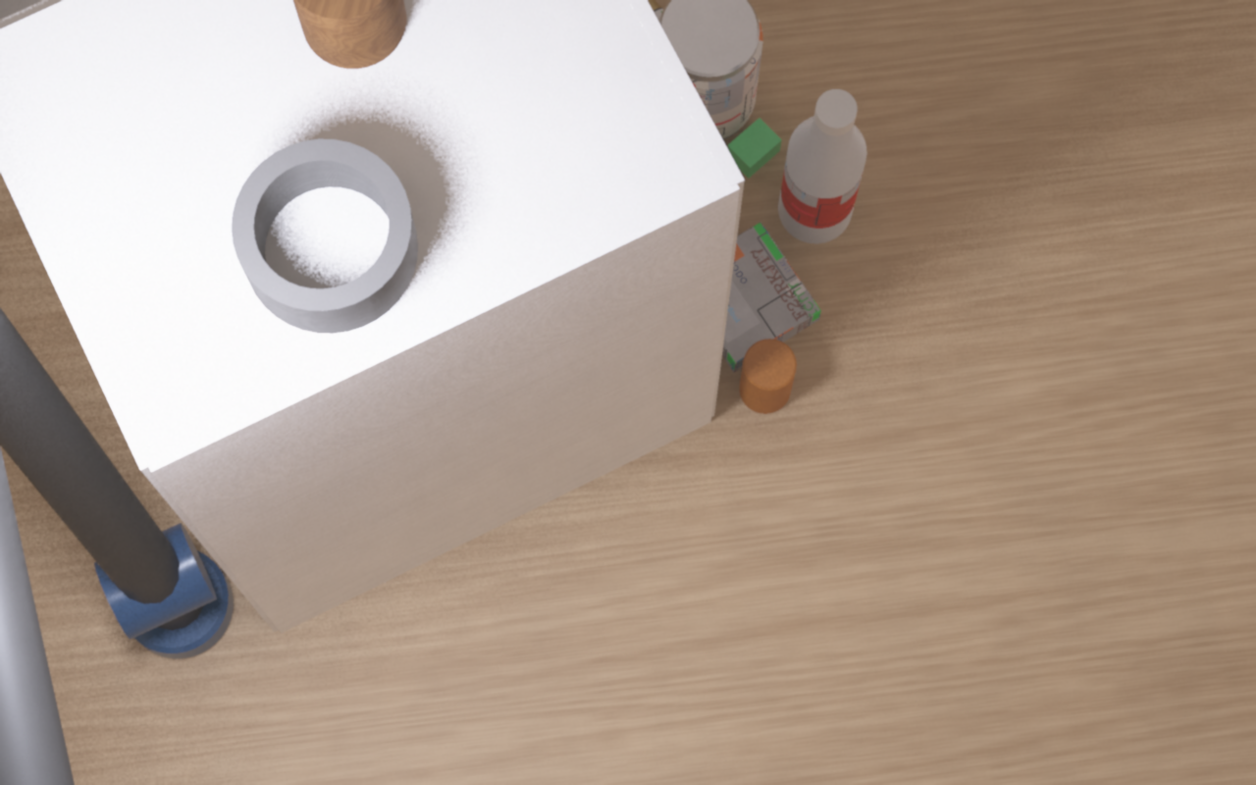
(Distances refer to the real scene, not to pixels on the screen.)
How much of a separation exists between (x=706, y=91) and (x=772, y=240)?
0.464 feet

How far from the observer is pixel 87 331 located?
152.1 centimetres

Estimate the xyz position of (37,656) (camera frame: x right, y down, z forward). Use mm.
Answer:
(-311, 139, 1395)

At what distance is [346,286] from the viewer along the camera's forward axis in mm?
1478

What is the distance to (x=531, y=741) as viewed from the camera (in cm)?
203.9

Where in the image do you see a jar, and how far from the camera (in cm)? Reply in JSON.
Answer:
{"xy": [718, 55], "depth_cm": 202.1}

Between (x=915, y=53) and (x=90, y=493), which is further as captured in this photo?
(x=915, y=53)

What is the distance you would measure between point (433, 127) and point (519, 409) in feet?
0.918

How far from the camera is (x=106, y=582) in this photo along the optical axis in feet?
6.317

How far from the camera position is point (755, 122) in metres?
2.136

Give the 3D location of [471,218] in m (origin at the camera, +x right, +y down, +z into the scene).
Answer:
(-0.091, -0.101, 1.538)

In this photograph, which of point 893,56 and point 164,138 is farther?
point 893,56

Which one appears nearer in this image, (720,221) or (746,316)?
(720,221)

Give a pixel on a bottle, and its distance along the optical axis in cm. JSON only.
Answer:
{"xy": [822, 171], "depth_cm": 198.7}

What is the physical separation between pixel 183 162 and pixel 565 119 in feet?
0.737

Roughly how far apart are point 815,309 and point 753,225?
97mm

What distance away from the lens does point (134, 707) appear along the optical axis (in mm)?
2046

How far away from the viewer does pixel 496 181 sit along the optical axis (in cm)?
154.4

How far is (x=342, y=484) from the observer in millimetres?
1731
